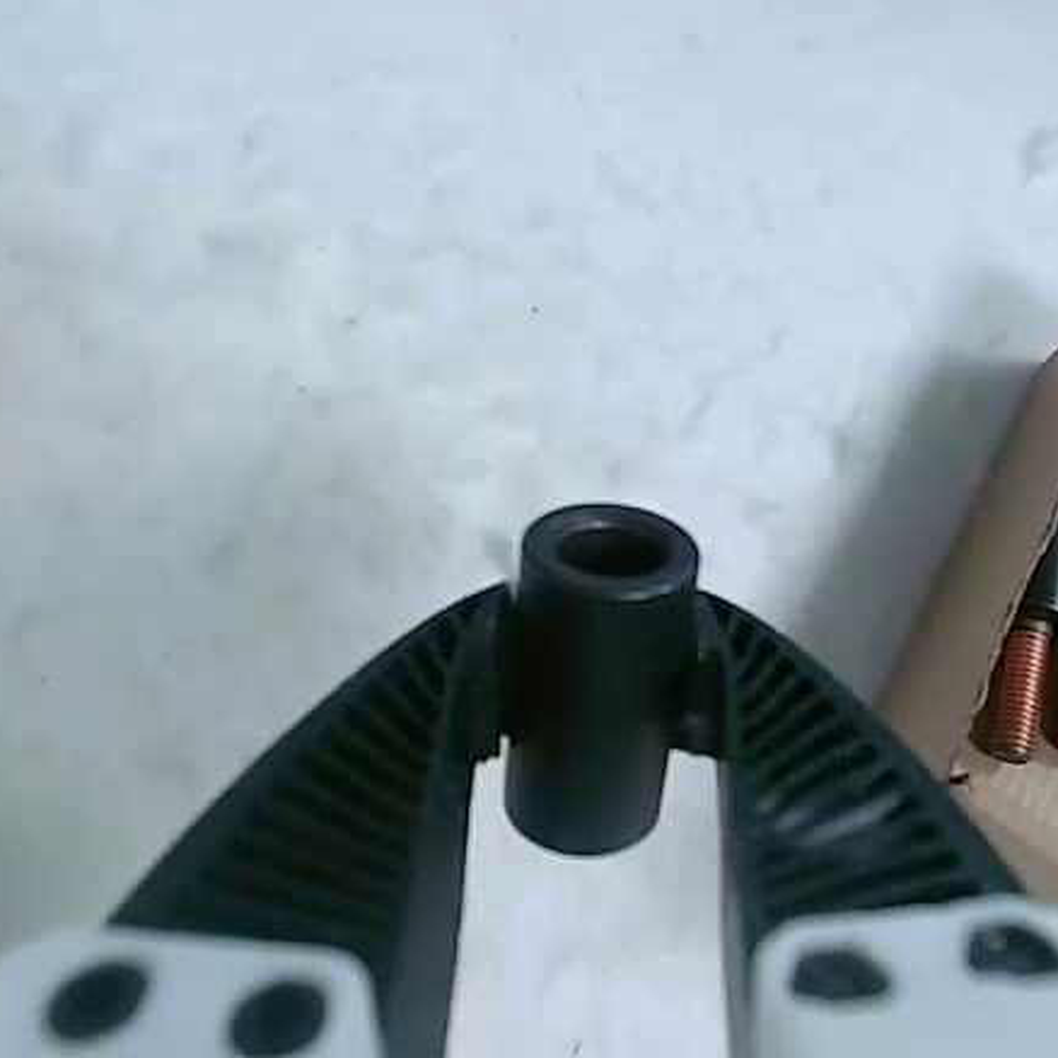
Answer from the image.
Q: longest dimension the black sleeve at x=600, y=696
(in cm) Format: JSON
A: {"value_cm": 4.2}
Q: Is the breadth of the black sleeve at x=600, y=696 smaller than 1 cm? Format: JSON
A: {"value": false}
Q: For this image, determine the depth of the black sleeve at x=600, y=696. (in cm) Format: JSON
A: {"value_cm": 12.3}
